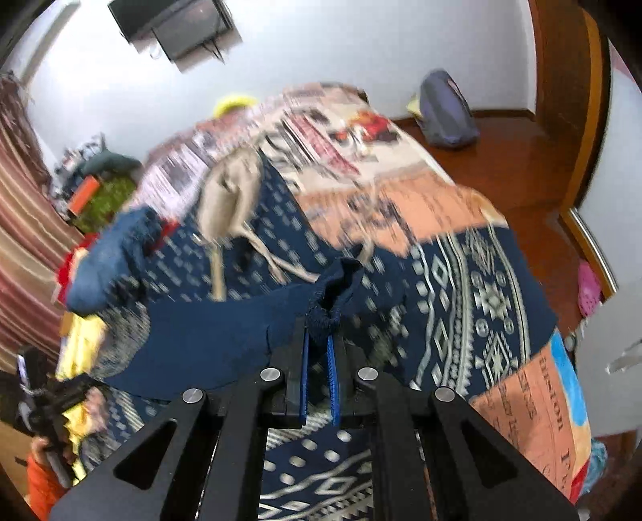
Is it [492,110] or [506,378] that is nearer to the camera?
[506,378]

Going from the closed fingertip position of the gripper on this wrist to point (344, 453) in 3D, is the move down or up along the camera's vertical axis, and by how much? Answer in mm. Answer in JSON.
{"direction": "down", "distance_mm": 102}

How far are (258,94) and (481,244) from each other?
4.801ft

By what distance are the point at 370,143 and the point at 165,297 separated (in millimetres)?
462

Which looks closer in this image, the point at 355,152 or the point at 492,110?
the point at 355,152

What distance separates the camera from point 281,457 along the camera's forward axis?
142mm

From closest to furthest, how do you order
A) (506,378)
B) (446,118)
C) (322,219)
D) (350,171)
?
(506,378), (322,219), (350,171), (446,118)

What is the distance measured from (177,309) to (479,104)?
1.947m

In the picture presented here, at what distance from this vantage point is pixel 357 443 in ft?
0.483

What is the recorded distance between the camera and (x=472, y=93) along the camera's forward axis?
42.50 inches

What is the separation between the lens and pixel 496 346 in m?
0.154

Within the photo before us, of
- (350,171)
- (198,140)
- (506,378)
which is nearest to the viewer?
(506,378)

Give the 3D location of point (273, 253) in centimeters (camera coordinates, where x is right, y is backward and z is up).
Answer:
(-4.8, -29.0, 1.3)

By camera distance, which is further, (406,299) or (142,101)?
(142,101)

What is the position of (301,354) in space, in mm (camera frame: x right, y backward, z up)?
(-4, -84, -32)

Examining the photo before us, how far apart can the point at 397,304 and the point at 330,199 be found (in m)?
0.201

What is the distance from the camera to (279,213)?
328mm

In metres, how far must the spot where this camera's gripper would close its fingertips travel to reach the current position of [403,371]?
0.095

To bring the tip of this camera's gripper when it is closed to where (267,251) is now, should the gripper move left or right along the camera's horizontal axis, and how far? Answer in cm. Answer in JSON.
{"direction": "left", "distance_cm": 5.2}

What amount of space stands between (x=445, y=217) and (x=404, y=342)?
15.1 centimetres

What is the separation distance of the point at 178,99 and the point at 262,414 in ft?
5.612

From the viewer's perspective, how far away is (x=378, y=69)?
1.051 meters

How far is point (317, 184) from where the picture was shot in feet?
1.240

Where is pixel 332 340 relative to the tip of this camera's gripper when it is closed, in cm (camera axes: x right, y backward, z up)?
(0.7, 3.5, 0.7)

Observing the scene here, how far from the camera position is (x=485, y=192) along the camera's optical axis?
34.39 inches

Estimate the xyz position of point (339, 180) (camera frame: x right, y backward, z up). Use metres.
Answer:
(0.042, -0.386, 0.137)

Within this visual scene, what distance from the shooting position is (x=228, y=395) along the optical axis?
0.067 metres
